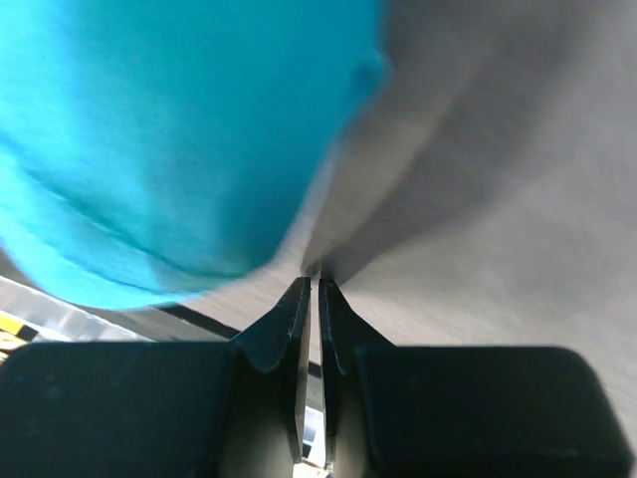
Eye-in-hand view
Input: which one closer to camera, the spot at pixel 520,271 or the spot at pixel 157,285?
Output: The spot at pixel 520,271, it seems.
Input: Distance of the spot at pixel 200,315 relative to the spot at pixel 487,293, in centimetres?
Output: Just about 19.0 centimeters.
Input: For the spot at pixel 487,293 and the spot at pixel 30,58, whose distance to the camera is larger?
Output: The spot at pixel 487,293 is the more distant one.
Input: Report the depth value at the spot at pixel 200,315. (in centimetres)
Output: Approximately 25.4 centimeters.
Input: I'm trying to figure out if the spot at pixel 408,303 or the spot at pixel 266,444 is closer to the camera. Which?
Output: Should be the spot at pixel 266,444.
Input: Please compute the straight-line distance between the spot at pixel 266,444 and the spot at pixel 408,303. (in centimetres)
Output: Around 8.8 centimeters.
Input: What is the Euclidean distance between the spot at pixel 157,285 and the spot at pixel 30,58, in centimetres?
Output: The distance is about 8.1 centimeters.
